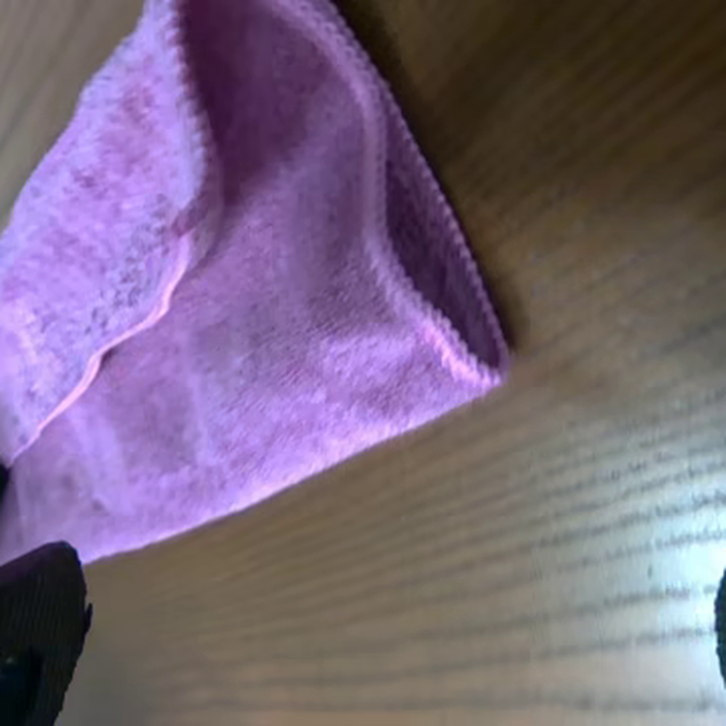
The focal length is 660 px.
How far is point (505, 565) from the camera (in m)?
0.146
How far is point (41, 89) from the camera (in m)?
0.212
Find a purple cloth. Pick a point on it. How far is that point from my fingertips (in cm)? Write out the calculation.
Where the fingertips would meet: at (394, 600), depth ≈ 9.5 cm
Purple cloth: at (220, 319), depth ≈ 16.8 cm
Ahead = object depth - fingertip depth = 16.8 - 9.5 = 7.3 cm
Right of the fingertips ≈ -4.5 cm
Down from the fingertips ≈ -4.5 cm
Distance = √(ahead² + right² + down²) = √(7.3² + (-4.5)² + (-4.5)²) = 9.7 cm
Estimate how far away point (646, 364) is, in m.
0.117
